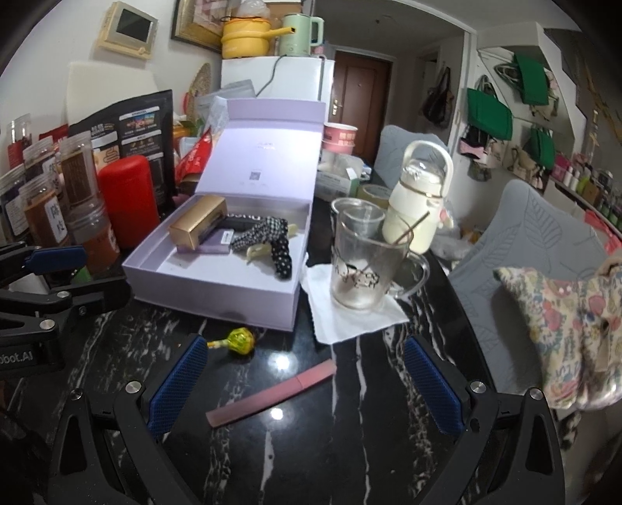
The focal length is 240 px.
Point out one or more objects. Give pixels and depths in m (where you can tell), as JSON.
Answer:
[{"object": "yellow-green lollipop", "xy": [239, 340], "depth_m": 0.222}, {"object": "checked hair clip", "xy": [264, 237], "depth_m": 0.326}, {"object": "spoon", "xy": [413, 228]}, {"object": "white napkin", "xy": [350, 310], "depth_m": 0.291}, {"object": "open lilac box", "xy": [218, 299], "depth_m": 0.245}, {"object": "gold carton", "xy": [198, 227], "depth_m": 0.328}]

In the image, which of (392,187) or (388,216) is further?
(392,187)

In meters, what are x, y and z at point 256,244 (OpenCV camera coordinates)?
(-0.072, -0.029, 0.346)

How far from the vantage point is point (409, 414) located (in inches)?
7.41

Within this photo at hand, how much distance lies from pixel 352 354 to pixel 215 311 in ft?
0.530

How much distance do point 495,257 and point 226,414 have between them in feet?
1.873

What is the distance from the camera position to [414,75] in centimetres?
216.9

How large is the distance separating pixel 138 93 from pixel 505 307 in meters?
1.040

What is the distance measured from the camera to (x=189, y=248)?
0.335m

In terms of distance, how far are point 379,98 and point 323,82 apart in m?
3.053

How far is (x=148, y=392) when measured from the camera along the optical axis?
0.064m

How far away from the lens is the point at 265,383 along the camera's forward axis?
8.30 inches

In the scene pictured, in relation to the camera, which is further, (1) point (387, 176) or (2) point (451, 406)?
(1) point (387, 176)

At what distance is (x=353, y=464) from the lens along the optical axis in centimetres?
15.0

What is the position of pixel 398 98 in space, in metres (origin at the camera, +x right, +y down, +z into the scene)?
(1.345, -2.430, 2.673)

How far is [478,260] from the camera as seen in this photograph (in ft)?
1.507

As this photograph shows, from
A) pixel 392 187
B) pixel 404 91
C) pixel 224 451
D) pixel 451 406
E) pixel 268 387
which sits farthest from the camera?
pixel 404 91

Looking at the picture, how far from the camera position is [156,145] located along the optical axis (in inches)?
14.39
